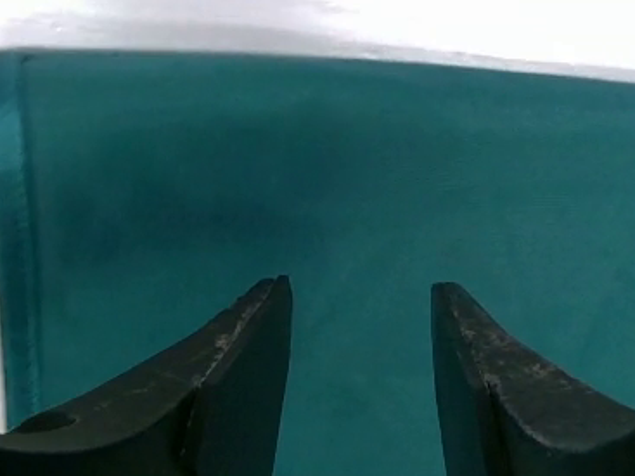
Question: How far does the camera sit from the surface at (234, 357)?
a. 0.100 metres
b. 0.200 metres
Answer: a

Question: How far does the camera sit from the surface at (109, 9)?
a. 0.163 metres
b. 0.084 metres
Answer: a

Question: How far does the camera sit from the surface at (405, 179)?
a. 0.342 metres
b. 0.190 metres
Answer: b

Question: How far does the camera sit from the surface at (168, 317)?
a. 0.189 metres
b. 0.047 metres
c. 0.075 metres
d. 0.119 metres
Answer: a

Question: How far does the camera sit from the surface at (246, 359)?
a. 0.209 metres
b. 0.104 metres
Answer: b

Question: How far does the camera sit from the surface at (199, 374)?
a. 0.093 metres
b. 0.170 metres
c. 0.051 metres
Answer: a

